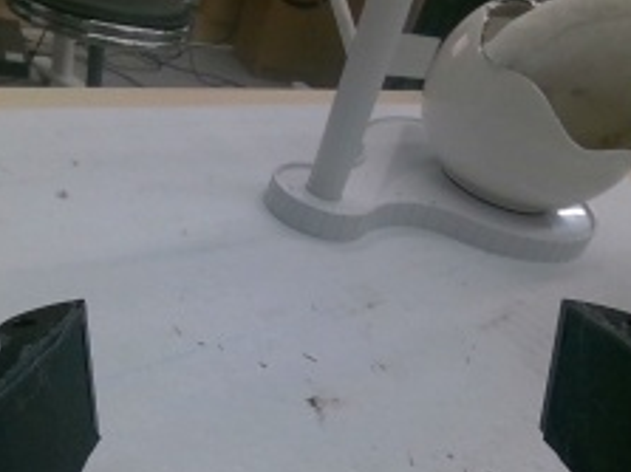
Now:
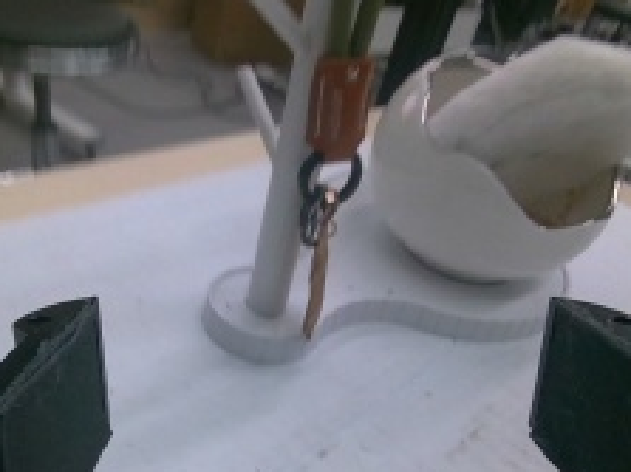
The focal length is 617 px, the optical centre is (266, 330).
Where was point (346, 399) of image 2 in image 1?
[391, 275]
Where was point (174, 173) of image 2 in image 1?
[238, 99]
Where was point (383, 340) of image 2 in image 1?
[425, 241]
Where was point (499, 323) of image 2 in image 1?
[533, 240]
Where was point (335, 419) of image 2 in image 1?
[381, 285]
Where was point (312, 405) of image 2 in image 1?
[361, 273]
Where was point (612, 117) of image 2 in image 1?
out of view
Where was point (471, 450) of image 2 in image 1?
[501, 328]
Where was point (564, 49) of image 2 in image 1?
out of view
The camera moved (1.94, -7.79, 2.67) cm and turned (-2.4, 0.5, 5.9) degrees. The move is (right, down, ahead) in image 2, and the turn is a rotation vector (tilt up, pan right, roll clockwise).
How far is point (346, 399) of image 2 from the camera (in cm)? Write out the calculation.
Same point in image 1: (391, 275)
Lens distortion: small
Corrected for the turn = (391, 275) rotated by (2.4, -0.5, -5.9) degrees = (378, 237)
Parallax in y = 237 - 399 = -162 px
Pixels from centre = 237 - 330 = -93 px
Depth = (focal length · move down - pixels from centre · move ahead) / parallax = (617 · (-7.79) - (-93) · 2.67) / (-162) = (-4806.43 - (-248.31)) / (-162) = -4558.12 / (-162) = 28.1 cm
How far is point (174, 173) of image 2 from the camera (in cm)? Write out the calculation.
Same point in image 1: (238, 99)
Lens distortion: small
Corrected for the turn = (238, 99) rotated by (2.4, -0.5, -5.9) degrees = (207, 73)
Parallax in y = 73 - 173 = -100 px
Pixels from centre = 73 - 330 = -257 px
Depth = (focal length · move down - pixels from centre · move ahead) / parallax = (617 · (-7.79) - (-257) · 2.67) / (-100) = (-4806.43 - (-686.19)) / (-100) = -4120.24 / (-100) = 41.2 cm
